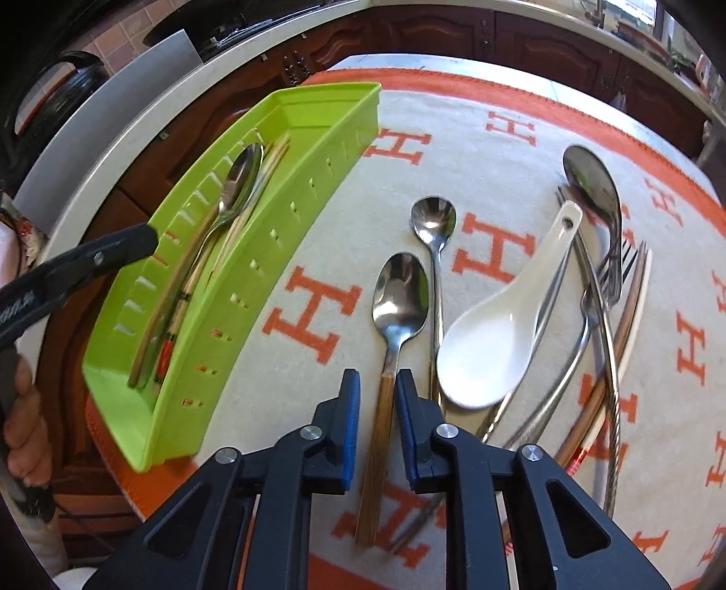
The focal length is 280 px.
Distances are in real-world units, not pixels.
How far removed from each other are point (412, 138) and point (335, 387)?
195 millimetres

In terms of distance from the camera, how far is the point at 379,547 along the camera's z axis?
0.100 meters

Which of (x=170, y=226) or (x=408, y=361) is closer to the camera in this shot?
(x=408, y=361)

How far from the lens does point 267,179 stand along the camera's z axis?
19.7 cm

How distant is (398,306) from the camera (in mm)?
139

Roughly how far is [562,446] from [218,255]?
9.70 inches

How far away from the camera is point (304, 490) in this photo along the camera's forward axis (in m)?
0.064

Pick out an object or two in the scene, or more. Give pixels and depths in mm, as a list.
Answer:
- wooden-handled spoon (399, 300): 140 mm
- cloth (499, 136): 185 mm

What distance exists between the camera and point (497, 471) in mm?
65

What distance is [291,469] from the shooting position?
62mm

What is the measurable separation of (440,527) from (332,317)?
0.399 feet

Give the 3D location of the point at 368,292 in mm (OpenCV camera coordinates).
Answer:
(-4, -10, 150)

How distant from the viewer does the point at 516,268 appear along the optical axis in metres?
0.141

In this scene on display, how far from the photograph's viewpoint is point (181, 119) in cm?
24.9

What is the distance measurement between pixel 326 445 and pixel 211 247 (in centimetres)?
17.5

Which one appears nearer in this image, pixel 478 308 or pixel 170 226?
pixel 478 308

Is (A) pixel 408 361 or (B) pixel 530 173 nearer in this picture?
(A) pixel 408 361

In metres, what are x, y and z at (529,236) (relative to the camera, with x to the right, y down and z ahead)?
(0.093, -0.046, 0.147)
